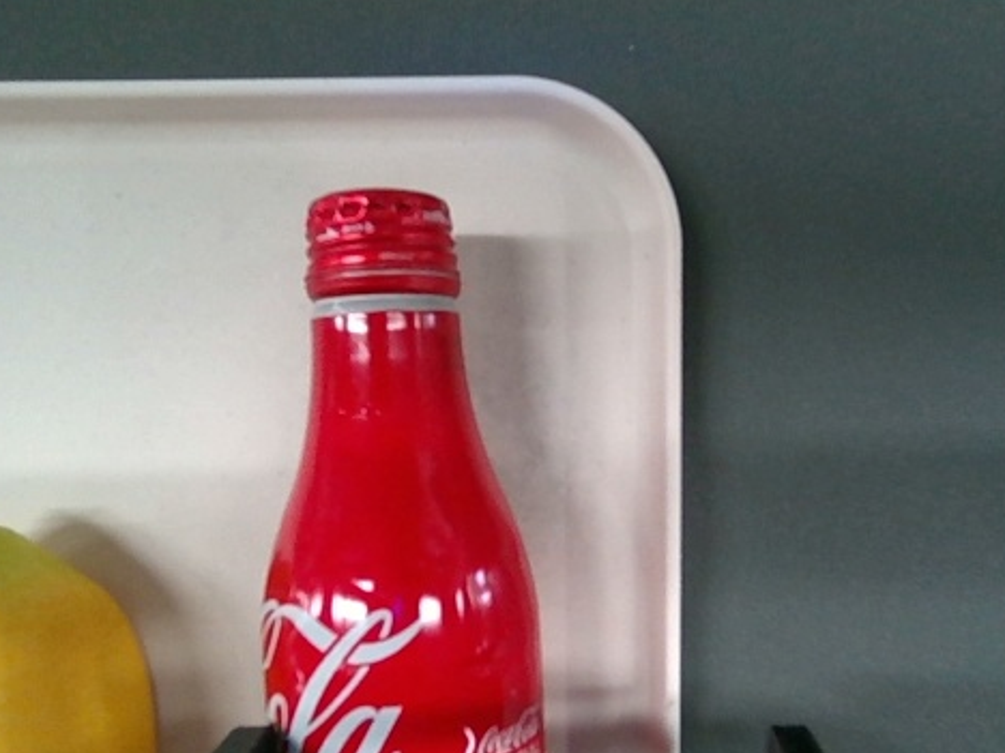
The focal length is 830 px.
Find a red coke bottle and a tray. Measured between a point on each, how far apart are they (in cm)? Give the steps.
Red coke bottle: pixel (400, 601), depth ≈ 13.2 cm
Tray: pixel (91, 307), depth ≈ 18.4 cm
Offset across the image ≈ 9.8 cm
Depth offset = 18.4 - 13.2 = 5.2 cm
Straight-line distance = sqrt(offset across the image^2 + depth offset^2) = sqrt(9.8^2 + 5.2^2) = 11.1 cm
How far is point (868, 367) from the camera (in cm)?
18.7
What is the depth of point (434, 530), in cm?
13.6
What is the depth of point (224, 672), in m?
0.190
